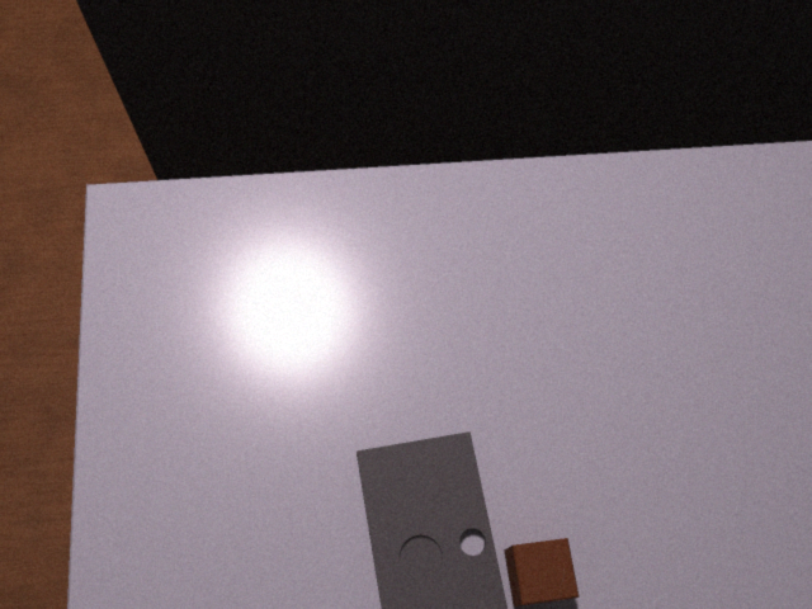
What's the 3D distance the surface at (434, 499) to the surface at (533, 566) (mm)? 90 mm
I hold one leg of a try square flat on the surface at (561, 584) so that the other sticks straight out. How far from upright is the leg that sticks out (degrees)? 0°
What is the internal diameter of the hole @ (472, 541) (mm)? 20 mm
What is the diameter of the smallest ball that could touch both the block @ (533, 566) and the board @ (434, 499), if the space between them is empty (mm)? 6 mm
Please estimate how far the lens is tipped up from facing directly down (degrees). 22°
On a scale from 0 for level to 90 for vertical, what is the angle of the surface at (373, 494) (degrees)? 0°
